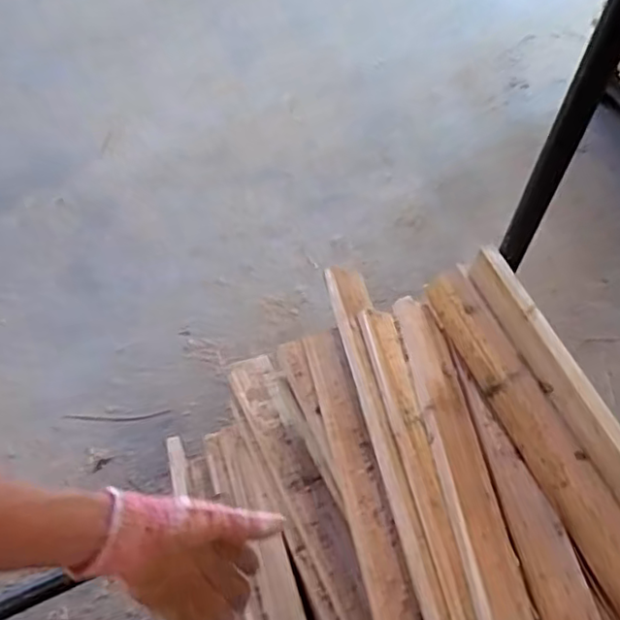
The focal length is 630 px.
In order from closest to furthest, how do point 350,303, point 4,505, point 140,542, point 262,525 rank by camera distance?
point 4,505, point 140,542, point 262,525, point 350,303

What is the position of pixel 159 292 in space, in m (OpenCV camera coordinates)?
(-0.356, -0.050, 1.531)

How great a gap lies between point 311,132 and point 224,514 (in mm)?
1506

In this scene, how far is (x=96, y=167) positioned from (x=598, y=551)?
146.7 centimetres

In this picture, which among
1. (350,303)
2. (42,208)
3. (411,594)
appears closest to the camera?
(411,594)

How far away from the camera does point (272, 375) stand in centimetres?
91.7

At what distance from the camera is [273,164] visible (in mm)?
1766

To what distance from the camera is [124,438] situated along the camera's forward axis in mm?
1295

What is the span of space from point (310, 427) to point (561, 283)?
1.055 meters

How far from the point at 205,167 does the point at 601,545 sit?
1401 mm

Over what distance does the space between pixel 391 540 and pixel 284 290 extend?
2.957 ft

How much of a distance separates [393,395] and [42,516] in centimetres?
41.6

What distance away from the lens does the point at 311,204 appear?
1.683 metres

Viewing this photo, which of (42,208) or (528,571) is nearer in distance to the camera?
(528,571)

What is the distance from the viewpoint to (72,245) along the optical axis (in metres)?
1.582

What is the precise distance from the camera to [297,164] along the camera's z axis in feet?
5.820

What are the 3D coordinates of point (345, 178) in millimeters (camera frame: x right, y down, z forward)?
(105, -374, 1712)

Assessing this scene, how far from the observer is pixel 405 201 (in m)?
1.719

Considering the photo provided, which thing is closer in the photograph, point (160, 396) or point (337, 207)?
point (160, 396)

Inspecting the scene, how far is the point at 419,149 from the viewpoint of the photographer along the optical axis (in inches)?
75.12

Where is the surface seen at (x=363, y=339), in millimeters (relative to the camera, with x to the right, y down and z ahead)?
(70, 33, 789)

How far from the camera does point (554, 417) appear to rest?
28.70 inches

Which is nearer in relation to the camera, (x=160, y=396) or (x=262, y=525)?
(x=262, y=525)
